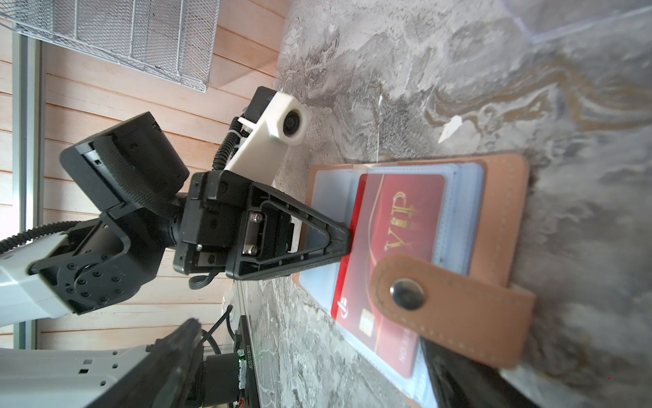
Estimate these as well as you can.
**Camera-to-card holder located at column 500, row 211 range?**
7.9 centimeters

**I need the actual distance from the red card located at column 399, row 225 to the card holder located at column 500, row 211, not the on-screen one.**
4.0 centimeters

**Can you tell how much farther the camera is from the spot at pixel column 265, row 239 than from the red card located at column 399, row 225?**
4.1 centimeters

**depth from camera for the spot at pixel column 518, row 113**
8.2 centimeters

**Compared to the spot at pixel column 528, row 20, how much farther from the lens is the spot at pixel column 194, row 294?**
55.4 centimeters

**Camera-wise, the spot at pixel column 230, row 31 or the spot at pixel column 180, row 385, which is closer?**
the spot at pixel column 180, row 385

